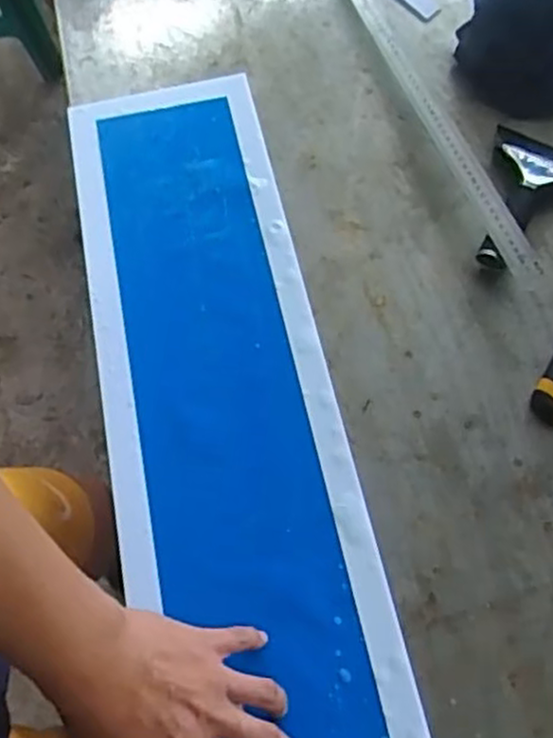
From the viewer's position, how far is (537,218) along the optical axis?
697 millimetres

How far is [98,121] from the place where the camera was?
0.778m

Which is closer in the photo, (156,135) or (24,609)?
(24,609)

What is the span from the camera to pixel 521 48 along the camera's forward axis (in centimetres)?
75.1

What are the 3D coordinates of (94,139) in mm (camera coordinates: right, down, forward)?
(-196, -248, 778)

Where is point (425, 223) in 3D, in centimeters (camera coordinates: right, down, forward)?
(15.0, -14.8, 71.5)

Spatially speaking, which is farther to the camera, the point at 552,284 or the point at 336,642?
the point at 552,284

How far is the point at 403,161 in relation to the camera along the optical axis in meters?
0.746

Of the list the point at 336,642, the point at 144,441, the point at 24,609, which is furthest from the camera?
the point at 144,441

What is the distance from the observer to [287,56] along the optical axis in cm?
81.8

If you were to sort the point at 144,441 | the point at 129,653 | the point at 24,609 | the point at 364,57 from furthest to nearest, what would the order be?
the point at 364,57
the point at 144,441
the point at 129,653
the point at 24,609

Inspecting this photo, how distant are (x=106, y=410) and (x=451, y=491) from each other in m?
0.305

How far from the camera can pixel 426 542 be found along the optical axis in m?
0.589

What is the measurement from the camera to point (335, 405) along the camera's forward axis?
0.635 meters

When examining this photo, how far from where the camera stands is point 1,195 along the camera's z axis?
1651 millimetres

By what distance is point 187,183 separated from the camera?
2.436ft

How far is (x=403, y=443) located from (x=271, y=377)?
0.130 meters

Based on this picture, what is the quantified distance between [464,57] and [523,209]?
0.735ft

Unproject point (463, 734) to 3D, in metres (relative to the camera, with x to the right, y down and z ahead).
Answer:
(0.135, 0.261, 0.534)

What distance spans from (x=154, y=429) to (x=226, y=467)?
0.074 metres

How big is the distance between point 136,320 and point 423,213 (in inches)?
11.93

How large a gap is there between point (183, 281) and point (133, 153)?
0.168m

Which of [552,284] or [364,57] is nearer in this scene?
[552,284]
